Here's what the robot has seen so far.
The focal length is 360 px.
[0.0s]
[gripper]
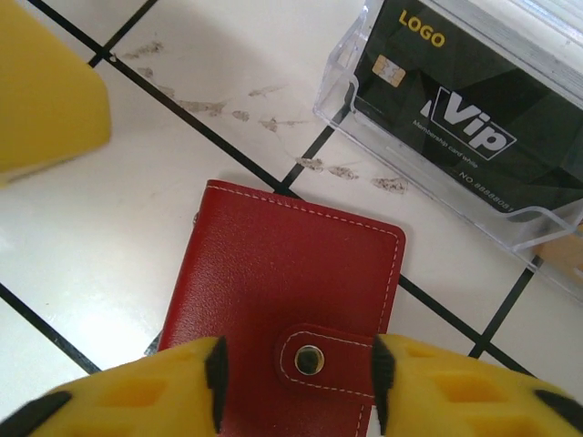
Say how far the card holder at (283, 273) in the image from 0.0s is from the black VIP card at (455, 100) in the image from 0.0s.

roughly 8.2cm

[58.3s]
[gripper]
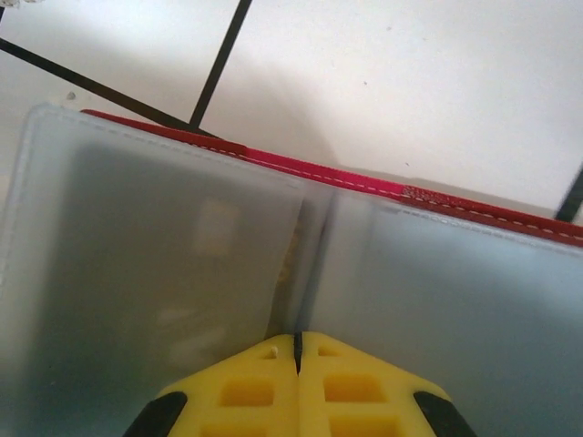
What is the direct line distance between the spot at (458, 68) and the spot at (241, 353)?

roughly 8.5cm

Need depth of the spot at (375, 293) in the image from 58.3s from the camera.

roughly 8.8cm

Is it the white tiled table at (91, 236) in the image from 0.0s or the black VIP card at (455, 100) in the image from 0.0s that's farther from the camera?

the white tiled table

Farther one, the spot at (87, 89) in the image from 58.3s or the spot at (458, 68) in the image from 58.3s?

the spot at (87, 89) in the image from 58.3s

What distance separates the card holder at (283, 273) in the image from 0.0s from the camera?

roughly 12.8cm

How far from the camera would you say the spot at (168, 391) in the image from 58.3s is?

roughly 6.4cm

